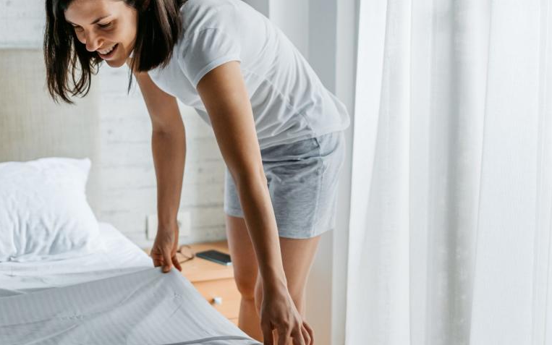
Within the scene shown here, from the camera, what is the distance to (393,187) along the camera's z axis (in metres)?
2.17

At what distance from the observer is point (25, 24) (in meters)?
2.60

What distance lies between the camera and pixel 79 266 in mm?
2143

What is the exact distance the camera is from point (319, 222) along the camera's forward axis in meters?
1.73

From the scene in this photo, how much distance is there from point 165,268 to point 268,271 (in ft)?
1.98

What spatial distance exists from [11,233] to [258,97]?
1.02m

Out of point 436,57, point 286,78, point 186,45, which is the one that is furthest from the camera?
point 436,57

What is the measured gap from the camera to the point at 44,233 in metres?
2.25

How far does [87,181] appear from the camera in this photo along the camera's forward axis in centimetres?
270

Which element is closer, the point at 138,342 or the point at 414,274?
the point at 138,342

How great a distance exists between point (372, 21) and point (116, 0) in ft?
3.62

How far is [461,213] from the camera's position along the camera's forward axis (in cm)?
195

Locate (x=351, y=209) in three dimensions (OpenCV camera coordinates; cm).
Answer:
(24, 12, 235)

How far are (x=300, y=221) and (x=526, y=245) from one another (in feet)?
1.65

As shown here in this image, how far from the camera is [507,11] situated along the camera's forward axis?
170 centimetres

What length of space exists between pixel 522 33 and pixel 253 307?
91cm

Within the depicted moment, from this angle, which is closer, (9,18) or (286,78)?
(286,78)

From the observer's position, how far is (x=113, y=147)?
111 inches

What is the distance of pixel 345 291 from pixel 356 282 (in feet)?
0.88

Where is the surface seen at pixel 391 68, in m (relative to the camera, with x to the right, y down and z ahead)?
(0.33, -0.30, 2.13)

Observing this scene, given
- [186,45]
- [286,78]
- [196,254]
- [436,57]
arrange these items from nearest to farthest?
[186,45] → [286,78] → [436,57] → [196,254]

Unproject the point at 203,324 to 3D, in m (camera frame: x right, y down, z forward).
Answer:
(-0.15, 0.32, 1.57)

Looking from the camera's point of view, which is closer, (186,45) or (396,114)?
(186,45)
